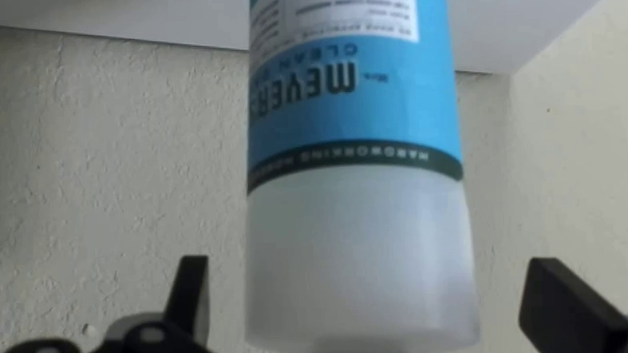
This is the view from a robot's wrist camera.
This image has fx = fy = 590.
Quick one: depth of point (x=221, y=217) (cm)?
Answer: I'd estimate 32.1 cm.
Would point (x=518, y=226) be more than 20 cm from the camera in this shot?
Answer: yes
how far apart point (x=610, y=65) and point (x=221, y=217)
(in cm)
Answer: Looks like 28.3 cm.
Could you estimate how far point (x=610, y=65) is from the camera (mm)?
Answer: About 419 mm from the camera.
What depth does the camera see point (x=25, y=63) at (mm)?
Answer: Somewhere near 322 mm.
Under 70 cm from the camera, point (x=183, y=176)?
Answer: yes
